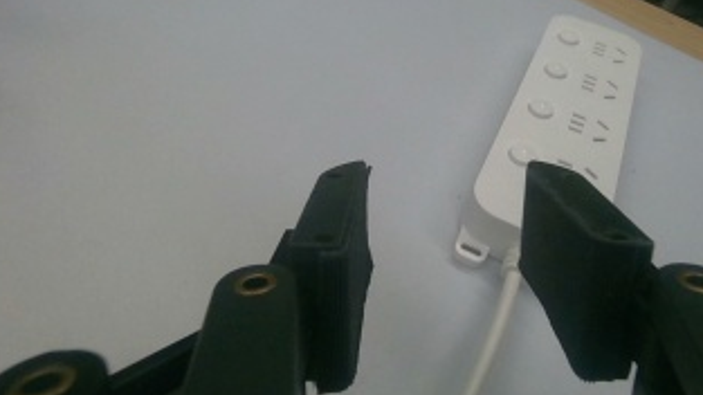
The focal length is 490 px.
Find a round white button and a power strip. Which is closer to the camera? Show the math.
Round white button: at (569, 39), depth: about 31.7 cm
Power strip: at (562, 129), depth: about 26.4 cm
Depths: 26.4 < 31.7
Closer: power strip
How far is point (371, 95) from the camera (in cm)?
31.4
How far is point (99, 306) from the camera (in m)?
0.209
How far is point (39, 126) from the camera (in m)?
0.268
